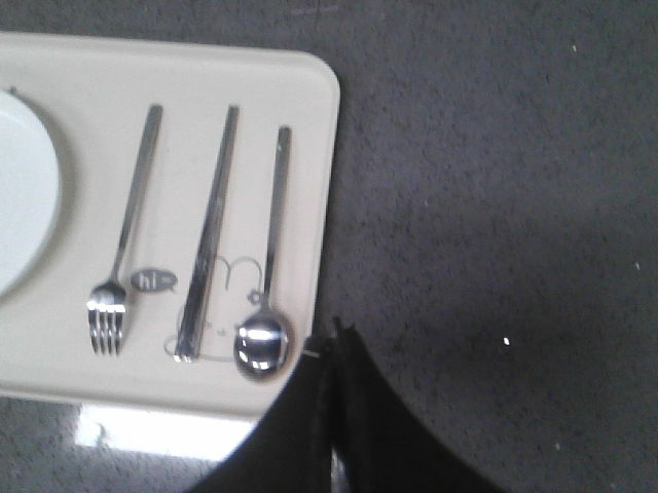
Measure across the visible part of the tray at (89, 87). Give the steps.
Physical size: about 26.1 cm
Edge pixels: (144, 406), (171, 43)
Size in the image = sqrt((171 - 144)^2 + (406 - 43)^2) = 364 px
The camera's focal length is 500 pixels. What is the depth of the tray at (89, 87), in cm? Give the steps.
Distance = focal length * physical size / size in the image = 500 * 26.1 / 364 = 35.9 cm
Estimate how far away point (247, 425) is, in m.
0.325
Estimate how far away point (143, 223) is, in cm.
35.8
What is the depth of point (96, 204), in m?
0.362
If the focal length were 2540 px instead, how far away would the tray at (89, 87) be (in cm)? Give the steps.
Distance = focal length * physical size / size in the image = 2540 * 26.1 / 364 = 182.1 cm
